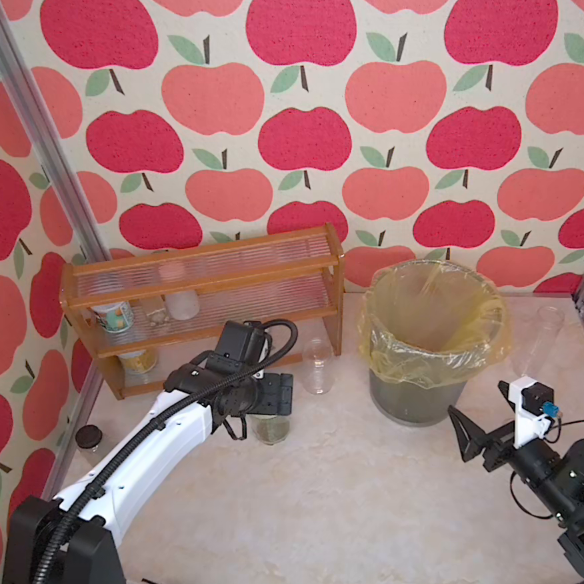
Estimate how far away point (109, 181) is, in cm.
102.9
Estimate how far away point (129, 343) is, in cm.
95.0
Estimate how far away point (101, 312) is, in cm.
92.0
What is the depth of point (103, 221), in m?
1.095
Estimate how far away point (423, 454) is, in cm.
96.0
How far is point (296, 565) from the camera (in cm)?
83.1
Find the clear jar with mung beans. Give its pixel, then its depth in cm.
(317, 353), 99.3 cm
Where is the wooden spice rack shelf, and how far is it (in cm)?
(122, 311), 93.0 cm
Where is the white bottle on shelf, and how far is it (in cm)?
(183, 305), 97.1 cm
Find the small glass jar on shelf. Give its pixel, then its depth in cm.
(160, 321), 96.4 cm
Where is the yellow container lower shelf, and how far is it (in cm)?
(141, 361), 102.3 cm
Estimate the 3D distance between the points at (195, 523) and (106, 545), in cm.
49.0
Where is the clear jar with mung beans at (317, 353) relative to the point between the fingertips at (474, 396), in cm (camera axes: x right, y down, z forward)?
-23.9, -5.8, 25.8
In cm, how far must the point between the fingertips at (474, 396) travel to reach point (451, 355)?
7.7
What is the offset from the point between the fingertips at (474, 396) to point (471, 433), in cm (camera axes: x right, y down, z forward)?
-2.9, 4.1, -7.8
